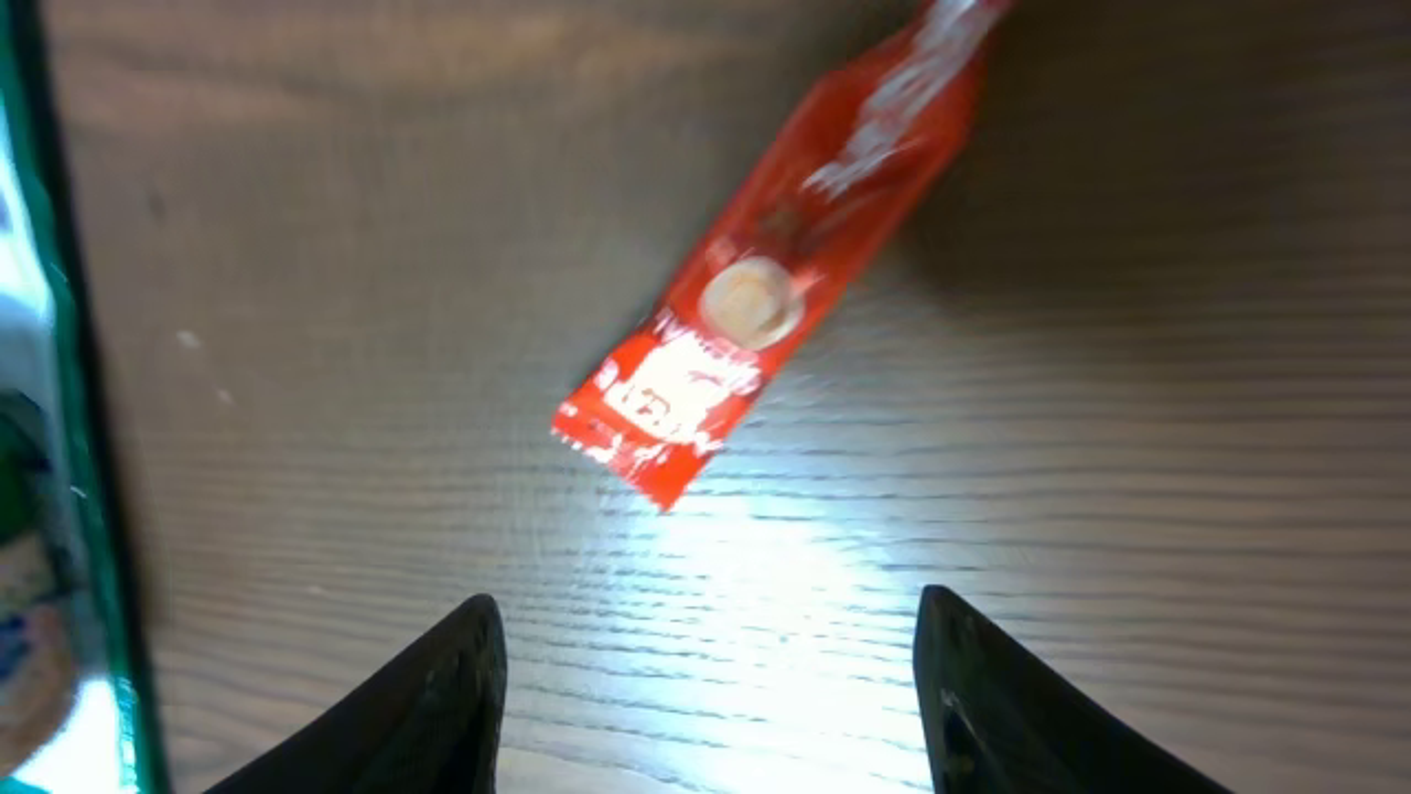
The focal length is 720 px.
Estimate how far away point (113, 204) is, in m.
0.19
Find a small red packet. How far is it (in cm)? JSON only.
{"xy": [869, 142], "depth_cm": 12.9}
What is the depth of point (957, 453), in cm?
14.8
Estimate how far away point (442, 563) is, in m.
0.19
